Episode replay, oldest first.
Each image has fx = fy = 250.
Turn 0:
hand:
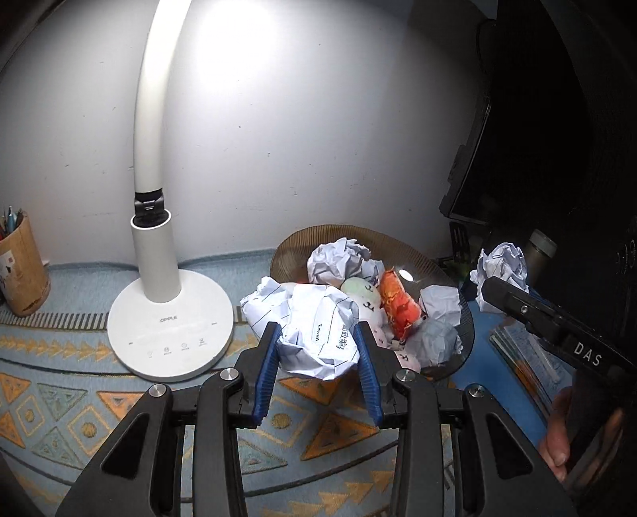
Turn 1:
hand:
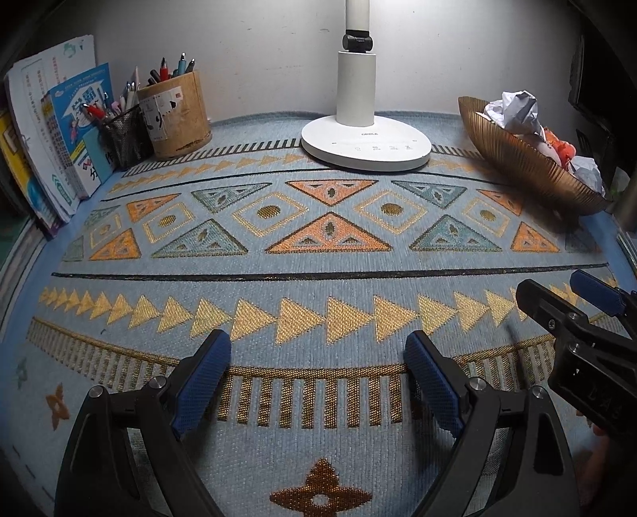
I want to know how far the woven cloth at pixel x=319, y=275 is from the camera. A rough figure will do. 15 cm
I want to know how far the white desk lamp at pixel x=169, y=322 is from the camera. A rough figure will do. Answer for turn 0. 23 cm
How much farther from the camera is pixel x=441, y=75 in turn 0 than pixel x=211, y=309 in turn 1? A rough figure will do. 12 cm
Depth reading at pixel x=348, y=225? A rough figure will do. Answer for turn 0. 39 cm
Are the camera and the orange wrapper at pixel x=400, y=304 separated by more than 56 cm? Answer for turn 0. no
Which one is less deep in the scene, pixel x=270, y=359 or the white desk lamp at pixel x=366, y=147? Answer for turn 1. pixel x=270, y=359
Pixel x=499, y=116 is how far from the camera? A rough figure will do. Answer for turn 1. 16 cm
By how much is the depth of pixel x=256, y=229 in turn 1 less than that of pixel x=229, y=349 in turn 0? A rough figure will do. 7 cm
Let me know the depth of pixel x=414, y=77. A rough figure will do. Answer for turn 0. 25 cm
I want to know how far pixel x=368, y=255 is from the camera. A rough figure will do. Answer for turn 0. 29 cm
